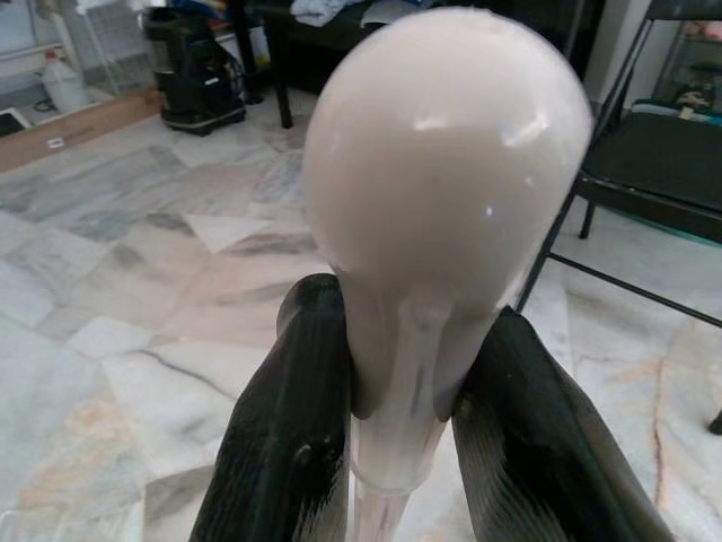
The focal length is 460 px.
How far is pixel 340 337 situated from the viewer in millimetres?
72

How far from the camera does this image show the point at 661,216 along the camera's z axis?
28.67 inches

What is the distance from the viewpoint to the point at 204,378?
969 millimetres

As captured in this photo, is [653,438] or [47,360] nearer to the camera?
[653,438]

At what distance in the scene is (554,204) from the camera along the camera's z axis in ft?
0.202

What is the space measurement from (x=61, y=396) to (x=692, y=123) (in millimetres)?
1394

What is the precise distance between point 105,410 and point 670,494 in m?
1.055

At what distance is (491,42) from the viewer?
0.058 metres

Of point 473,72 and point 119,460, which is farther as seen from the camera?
point 119,460

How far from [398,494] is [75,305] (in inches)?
49.77

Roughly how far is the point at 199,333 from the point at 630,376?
3.072ft

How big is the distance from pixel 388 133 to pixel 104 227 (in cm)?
154.9

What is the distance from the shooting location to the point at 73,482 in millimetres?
827

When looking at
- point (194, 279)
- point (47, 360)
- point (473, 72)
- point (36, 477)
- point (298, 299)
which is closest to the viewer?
point (473, 72)

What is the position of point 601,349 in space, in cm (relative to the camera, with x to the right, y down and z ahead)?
(51.2, 17.4, 98.5)

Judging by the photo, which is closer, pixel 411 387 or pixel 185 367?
pixel 411 387

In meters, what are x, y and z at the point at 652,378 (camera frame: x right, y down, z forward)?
(0.588, 0.225, 0.931)

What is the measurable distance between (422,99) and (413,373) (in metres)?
0.038

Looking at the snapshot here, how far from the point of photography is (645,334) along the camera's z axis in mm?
1010

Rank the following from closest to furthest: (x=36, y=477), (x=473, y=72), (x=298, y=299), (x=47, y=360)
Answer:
(x=473, y=72) < (x=298, y=299) < (x=36, y=477) < (x=47, y=360)

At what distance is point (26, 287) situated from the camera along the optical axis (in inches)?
47.46

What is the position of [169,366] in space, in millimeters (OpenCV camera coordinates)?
(-421, 213, 996)

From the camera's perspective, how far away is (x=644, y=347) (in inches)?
38.86
